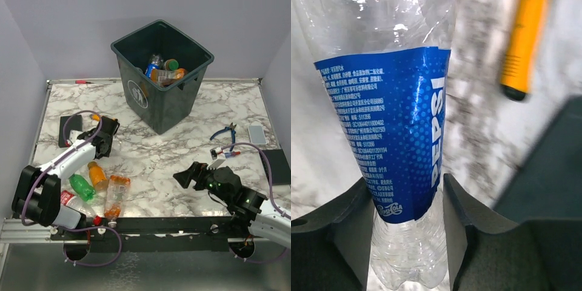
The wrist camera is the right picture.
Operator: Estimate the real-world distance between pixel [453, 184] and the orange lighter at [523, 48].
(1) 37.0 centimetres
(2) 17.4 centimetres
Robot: (2) 17.4 centimetres
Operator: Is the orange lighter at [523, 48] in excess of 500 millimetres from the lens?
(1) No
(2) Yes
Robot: (1) No
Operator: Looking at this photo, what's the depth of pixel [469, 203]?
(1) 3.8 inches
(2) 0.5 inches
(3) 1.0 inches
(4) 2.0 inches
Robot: (1) 3.8 inches
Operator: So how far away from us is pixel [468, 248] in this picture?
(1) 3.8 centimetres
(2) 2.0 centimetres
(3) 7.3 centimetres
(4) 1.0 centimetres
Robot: (3) 7.3 centimetres
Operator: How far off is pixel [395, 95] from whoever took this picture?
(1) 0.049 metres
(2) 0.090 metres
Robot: (2) 0.090 metres
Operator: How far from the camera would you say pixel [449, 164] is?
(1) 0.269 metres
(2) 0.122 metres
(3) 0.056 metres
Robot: (1) 0.269 metres
